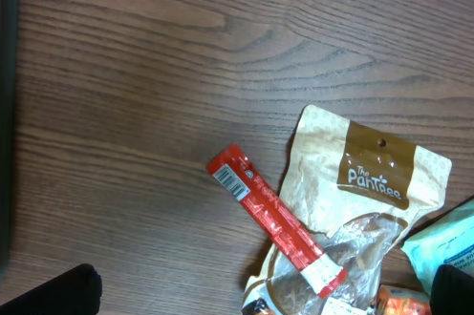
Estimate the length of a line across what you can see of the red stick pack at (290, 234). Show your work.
Actual size ≈ 15.6 cm
Edge pixels: (219, 154), (336, 286)
Size in pixels = √((336 - 219)² + (286 - 154)²) = 176 px
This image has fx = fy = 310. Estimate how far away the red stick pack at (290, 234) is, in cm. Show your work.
Distance from the camera = focal length × actual size / size in pixels = 310 × 15.6 / 176 = 27.5 cm
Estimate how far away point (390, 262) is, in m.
0.315
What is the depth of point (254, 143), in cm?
26.9
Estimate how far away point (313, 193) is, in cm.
26.1
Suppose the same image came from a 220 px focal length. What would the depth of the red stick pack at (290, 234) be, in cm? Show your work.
Distance from the camera = focal length × actual size / size in pixels = 220 × 15.6 / 176 = 19.5 cm
